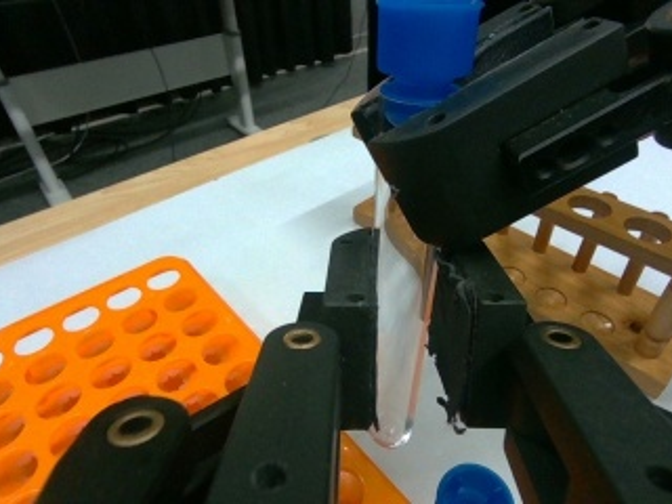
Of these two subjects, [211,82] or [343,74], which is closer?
[211,82]

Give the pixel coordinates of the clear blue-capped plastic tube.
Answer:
(400, 316)

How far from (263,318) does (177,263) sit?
2.58 inches

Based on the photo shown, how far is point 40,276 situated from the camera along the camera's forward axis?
345 millimetres

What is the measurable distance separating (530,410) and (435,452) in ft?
0.581

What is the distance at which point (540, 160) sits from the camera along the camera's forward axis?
0.233 feet

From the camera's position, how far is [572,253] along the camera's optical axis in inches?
13.13

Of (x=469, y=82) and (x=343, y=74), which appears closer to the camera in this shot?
(x=469, y=82)

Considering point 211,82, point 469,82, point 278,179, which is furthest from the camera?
point 211,82

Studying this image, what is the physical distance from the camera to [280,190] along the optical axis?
424mm

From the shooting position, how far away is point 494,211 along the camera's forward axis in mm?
77

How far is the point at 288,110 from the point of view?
214.7cm

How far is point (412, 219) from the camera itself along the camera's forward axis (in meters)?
0.081

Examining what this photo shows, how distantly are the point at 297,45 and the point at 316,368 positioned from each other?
8.623 ft

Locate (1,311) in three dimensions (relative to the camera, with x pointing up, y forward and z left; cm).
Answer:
(-4.0, 31.8, 22.5)

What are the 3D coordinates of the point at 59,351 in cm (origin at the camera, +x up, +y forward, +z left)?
(-4.8, 22.8, 13.4)

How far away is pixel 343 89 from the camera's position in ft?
7.644

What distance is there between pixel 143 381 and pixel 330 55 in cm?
267.5
